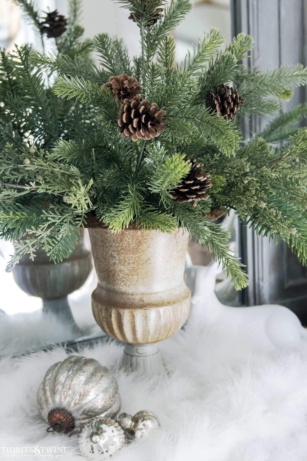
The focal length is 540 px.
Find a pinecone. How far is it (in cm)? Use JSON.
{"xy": [140, 119], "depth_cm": 63.8}
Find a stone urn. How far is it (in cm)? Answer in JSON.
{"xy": [140, 290], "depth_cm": 80.4}
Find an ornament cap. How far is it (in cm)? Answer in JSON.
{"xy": [60, 421], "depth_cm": 73.7}
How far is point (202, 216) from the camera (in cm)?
72.7
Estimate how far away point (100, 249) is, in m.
0.814
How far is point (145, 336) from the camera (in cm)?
81.9
